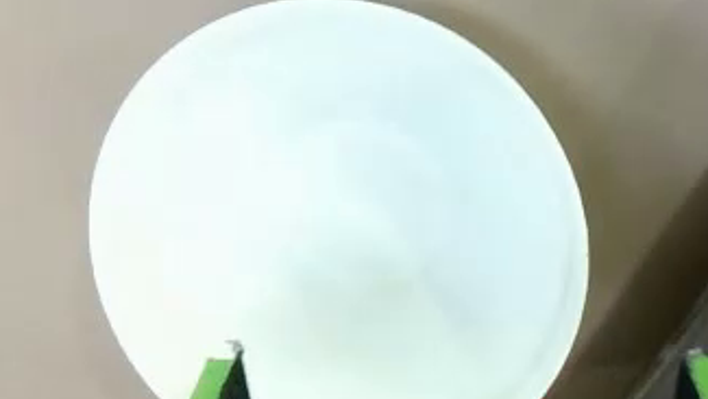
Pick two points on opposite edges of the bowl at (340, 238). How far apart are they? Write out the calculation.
True size ≈ 11.0 cm
Edge pixels: (121, 105), (558, 372)
Size in the image = √((558 - 121)² + (372 - 105)²) = 512 px
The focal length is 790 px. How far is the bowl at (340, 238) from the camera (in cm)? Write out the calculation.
Depth = focal length · true size / size in the image = 790 · 11.0 / 512 = 17.0 cm
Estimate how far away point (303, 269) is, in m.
0.175
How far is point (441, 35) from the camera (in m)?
0.153
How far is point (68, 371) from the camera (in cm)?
23.7
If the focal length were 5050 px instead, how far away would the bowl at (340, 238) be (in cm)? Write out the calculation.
Depth = focal length · true size / size in the image = 5050 · 11.0 / 512 = 108.5 cm
